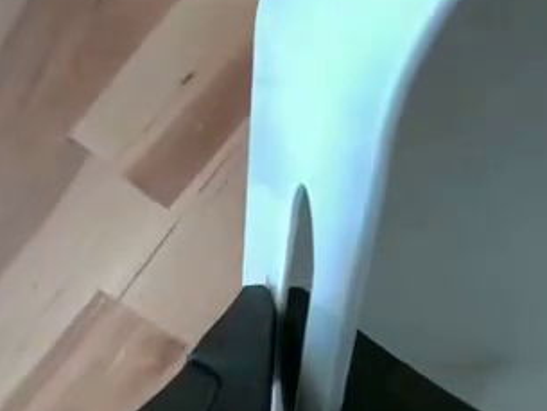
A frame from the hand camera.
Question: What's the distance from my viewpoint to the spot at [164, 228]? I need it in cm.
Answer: 21.4

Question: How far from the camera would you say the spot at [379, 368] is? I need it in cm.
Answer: 7.3

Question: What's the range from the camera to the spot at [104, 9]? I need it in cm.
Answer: 18.4

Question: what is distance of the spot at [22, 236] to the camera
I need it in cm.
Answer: 20.0

